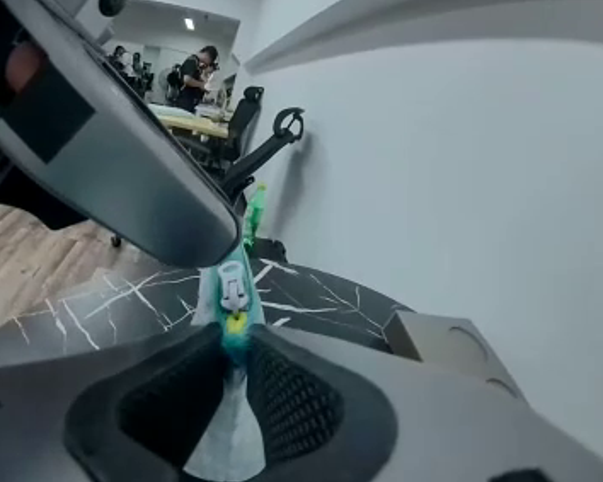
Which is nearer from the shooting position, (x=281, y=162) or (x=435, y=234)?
(x=435, y=234)

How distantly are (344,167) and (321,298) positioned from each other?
2.168ft

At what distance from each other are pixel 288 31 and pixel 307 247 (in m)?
1.336

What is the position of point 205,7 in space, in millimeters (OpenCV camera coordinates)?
(-1128, -3108, 2415)

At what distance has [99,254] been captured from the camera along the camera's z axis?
115.0cm

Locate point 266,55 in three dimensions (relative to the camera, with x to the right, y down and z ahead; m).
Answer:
(-0.265, -1.797, 2.102)

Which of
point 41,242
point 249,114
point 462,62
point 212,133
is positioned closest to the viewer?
point 462,62

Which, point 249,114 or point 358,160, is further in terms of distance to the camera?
point 249,114

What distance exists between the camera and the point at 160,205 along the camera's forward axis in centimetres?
6.1

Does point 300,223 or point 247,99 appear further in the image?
point 247,99

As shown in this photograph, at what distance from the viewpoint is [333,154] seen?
3.477 feet

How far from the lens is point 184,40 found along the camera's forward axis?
3159 millimetres

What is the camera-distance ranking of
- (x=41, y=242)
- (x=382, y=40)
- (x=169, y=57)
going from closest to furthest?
(x=382, y=40) < (x=41, y=242) < (x=169, y=57)

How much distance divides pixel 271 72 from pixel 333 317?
246.7cm

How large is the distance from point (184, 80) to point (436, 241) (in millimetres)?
3056

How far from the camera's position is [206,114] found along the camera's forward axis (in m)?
2.628

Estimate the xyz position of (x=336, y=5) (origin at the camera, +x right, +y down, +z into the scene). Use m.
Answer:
(0.198, -0.933, 0.810)

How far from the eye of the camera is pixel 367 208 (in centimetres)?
84.1

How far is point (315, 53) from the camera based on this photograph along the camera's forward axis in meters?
1.296

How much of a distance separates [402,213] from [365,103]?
467 mm

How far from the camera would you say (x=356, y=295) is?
0.501 m

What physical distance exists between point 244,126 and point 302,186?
146.9cm

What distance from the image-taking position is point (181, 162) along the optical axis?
0.201ft
